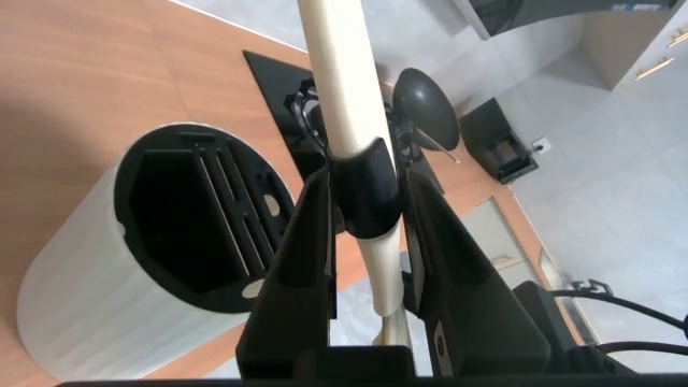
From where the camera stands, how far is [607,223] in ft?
5.062

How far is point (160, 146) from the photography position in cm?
21.8

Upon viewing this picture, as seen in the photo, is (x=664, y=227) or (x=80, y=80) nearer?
(x=80, y=80)

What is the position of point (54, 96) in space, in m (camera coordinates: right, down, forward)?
(-0.322, -0.113, 0.385)

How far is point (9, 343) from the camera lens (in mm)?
272

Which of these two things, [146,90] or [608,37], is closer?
[146,90]

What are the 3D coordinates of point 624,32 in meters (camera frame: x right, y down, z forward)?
(0.880, -0.518, 1.090)

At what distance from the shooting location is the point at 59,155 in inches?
14.26

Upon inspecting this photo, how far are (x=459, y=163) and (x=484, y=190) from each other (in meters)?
0.183

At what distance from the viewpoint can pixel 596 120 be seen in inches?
60.17

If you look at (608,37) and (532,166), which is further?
(532,166)

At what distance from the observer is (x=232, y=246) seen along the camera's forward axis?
22.8cm

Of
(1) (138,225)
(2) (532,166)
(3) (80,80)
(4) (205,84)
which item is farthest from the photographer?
(2) (532,166)

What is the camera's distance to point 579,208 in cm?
159.1

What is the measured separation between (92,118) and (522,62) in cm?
156.6

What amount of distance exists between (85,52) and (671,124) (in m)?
1.922

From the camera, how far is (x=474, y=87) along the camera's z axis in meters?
1.525

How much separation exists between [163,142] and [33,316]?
0.171 meters

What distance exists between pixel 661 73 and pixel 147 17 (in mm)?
1825

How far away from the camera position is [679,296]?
57.06 inches

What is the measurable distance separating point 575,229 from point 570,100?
58.8cm

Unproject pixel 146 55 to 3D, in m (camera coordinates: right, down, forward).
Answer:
(-0.293, -0.211, 0.517)

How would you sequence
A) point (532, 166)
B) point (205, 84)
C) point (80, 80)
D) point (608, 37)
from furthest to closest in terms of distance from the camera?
point (532, 166) → point (608, 37) → point (205, 84) → point (80, 80)
